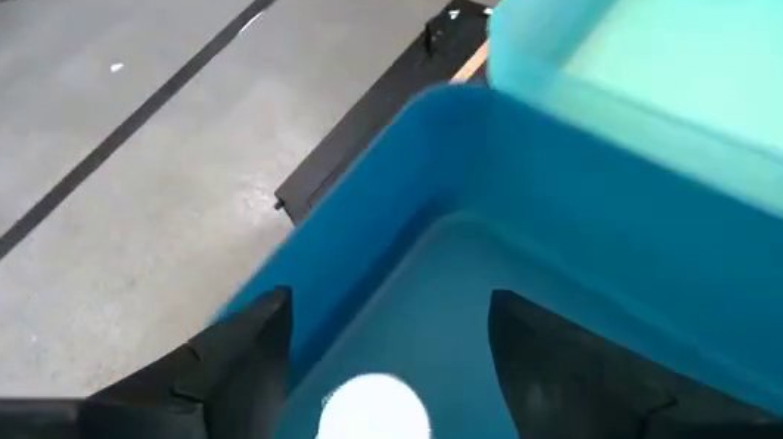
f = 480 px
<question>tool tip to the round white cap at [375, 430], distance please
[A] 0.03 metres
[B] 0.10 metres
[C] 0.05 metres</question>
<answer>A</answer>
